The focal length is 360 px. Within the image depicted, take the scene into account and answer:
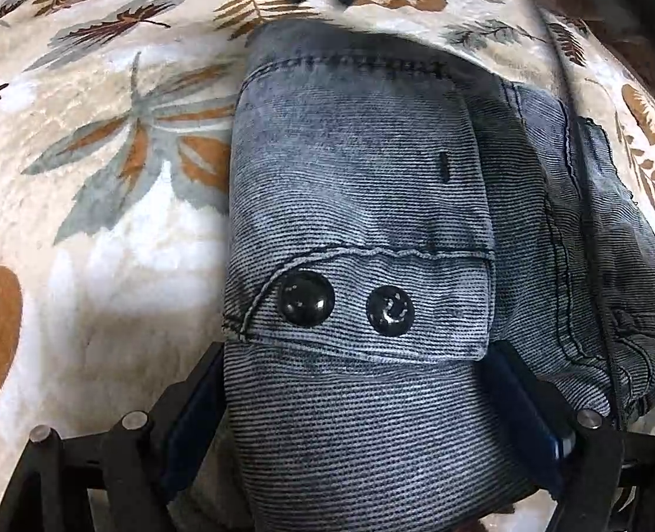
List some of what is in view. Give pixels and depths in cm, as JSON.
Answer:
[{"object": "faded grey-blue ribbed denim pants", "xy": [358, 222], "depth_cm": 10.0}]

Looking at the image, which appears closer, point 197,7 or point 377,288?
point 377,288

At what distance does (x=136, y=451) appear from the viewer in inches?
2.45

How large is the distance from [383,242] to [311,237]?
0.066ft

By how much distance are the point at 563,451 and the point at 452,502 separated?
3.1cm

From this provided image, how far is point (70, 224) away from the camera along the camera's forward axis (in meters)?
0.137

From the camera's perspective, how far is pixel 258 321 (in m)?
0.091

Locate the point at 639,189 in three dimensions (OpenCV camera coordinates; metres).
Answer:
(0.249, -0.059, 0.205)

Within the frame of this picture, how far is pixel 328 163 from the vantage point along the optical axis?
0.108 meters

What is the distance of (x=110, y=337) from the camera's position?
0.117 meters

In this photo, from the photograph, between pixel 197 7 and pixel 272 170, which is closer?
pixel 272 170

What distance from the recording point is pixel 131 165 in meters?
0.159

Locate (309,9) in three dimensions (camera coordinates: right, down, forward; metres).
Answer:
(-0.022, -0.240, 0.278)

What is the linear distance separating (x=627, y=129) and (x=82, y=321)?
1.525 feet

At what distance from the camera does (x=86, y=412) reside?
102mm

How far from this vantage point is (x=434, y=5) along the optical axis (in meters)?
0.335

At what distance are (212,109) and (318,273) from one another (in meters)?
0.147

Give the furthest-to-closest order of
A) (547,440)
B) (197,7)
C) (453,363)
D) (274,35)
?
(197,7) > (274,35) > (453,363) > (547,440)
